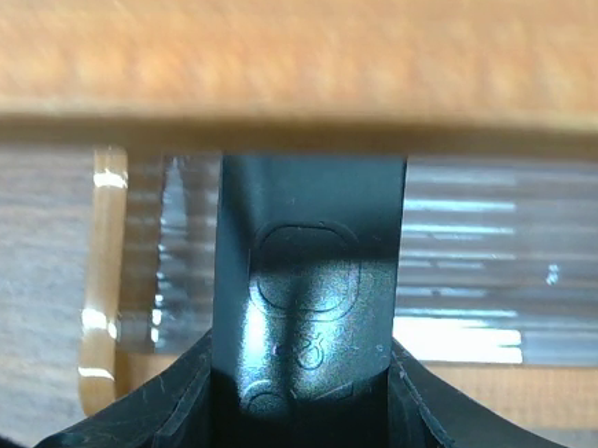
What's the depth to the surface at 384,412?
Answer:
Around 4.0 inches.
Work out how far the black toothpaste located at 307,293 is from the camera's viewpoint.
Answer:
Depth: 4.1 inches.
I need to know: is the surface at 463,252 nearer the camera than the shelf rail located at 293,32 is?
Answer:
no
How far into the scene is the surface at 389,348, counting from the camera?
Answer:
The depth is 4.1 inches.
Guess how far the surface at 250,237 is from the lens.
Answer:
4.2 inches, roughly.
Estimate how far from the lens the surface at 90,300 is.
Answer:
Looks like 6.2 inches.
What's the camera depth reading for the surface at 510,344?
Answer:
Maybe 7.6 inches.
